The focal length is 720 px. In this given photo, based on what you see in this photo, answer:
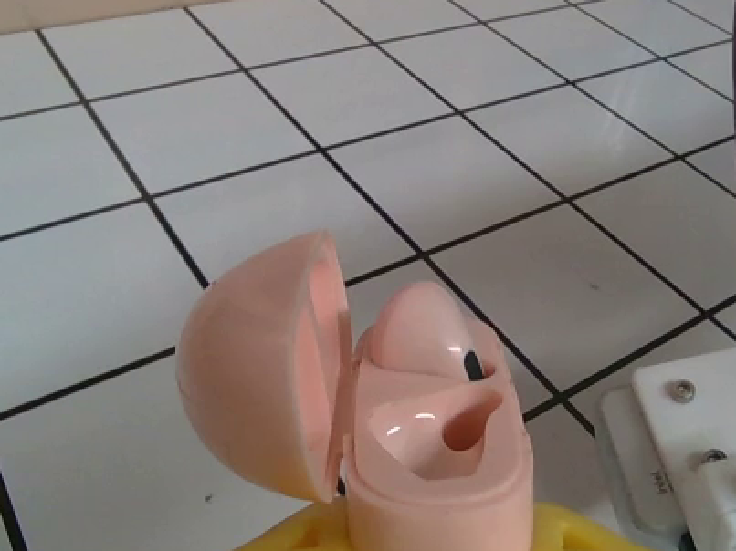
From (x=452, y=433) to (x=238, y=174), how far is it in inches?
12.77

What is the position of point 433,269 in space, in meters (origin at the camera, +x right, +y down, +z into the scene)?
(0.032, -0.003, 0.349)

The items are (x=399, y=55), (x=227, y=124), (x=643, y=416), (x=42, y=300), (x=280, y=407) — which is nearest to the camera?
(x=280, y=407)

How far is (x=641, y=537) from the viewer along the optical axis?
0.160 meters

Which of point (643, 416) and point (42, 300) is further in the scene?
point (42, 300)

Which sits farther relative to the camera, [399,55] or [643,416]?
[399,55]

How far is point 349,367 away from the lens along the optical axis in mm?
95

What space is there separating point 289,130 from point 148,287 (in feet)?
0.470

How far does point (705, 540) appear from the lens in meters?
0.134

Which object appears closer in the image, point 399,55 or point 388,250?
point 388,250

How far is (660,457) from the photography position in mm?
160

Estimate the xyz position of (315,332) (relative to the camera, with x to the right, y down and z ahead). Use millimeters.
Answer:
(-6, 7, 82)

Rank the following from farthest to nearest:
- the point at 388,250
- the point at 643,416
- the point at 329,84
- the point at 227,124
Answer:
the point at 329,84 → the point at 227,124 → the point at 388,250 → the point at 643,416

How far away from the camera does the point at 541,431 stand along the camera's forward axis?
0.284 m

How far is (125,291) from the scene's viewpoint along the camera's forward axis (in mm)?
324

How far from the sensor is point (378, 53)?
1.659ft

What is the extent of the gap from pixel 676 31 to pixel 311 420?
61.2 cm

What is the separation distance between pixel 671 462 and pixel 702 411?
0.67 inches

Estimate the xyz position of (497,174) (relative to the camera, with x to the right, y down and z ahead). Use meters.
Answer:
(0.075, -0.058, 0.412)

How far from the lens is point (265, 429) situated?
75 mm

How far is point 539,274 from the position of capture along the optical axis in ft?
1.153

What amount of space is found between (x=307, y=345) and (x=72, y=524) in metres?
0.204

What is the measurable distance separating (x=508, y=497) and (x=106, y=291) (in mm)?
284
